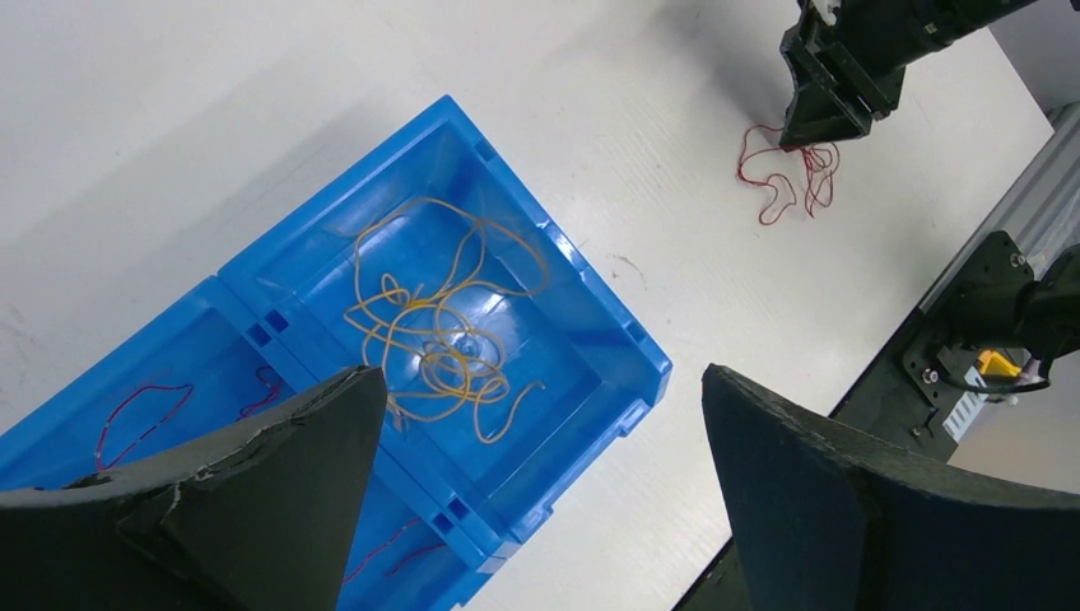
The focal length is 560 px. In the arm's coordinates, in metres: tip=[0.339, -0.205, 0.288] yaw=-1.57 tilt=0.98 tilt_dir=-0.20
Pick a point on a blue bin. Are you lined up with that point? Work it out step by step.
Blue bin: at (561, 427)
Where the gripper would land if lowered straight down: (442, 363)
Offset right in the image ≈ 0.090 m
Offset up in the image ≈ -0.049 m
Image right, in the arm's axes = (cos(yaw), sin(yaw)) = (cos(-1.57), sin(-1.57)) = (0.001, -1.000)
Image up, in the arm's axes = (-sin(yaw), cos(yaw)) = (1.000, 0.001)
Move = offset right × image right + offset up × image up = 0.090 × (0.001, -1.000) + (-0.049) × (1.000, 0.001) = (-0.049, -0.090) m
Target = tip + move = (0.339, -0.205) + (-0.049, -0.090) = (0.290, -0.295) m
Distance to move = √((-0.049)² + (-0.090)²) = 0.102 m
Lined up (within 0.02 m)? 0.102 ≥ 0.02, so no
